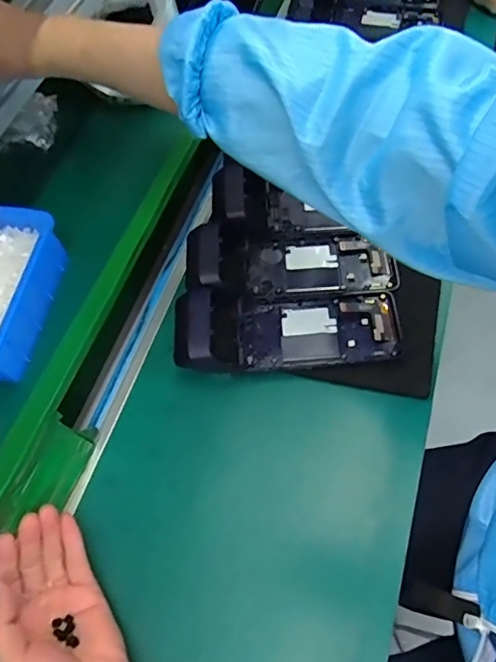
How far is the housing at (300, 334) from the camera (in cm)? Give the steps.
Edges: (175, 328), (400, 335)
Physical size ≈ 23.2 cm
Apparent size = √((400 - 175)² + (335 - 328)²) = 225 px
Focal length ≈ 500 px
Distance from the camera = focal length · physical size / apparent size = 500 · 23.2 / 225 = 51.6 cm
